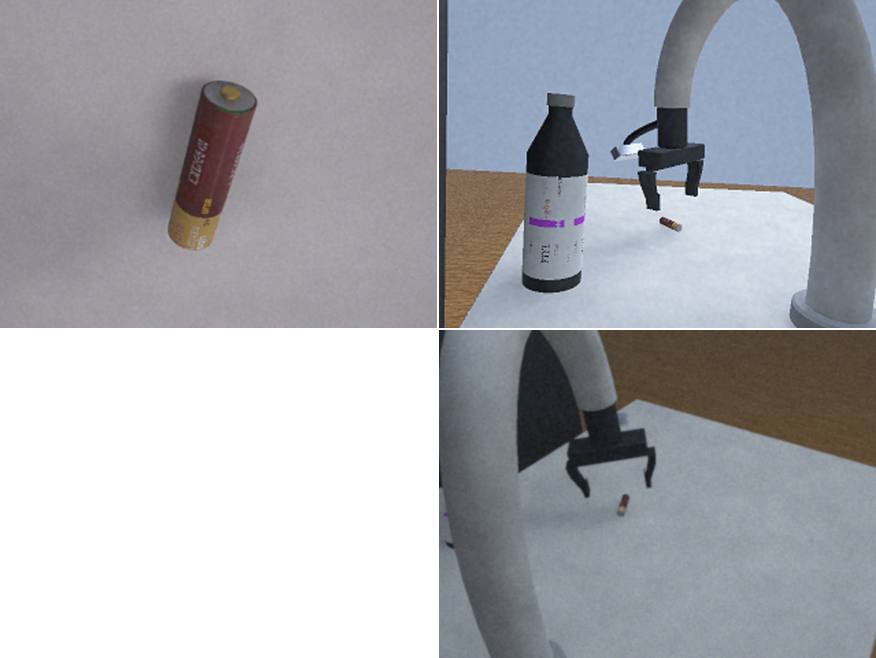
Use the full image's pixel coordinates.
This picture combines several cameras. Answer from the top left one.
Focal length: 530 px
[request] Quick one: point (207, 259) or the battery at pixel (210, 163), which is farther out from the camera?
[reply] The more distant is point (207, 259).
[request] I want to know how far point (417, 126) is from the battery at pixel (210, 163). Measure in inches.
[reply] Estimated: 2.5 inches.
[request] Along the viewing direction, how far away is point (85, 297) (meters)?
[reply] I'd say 0.186 meters.
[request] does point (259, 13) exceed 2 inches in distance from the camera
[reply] yes
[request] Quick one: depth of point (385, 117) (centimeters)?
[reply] 15.1 centimeters from the camera.
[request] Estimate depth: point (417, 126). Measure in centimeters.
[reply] 15.5 centimeters or so.
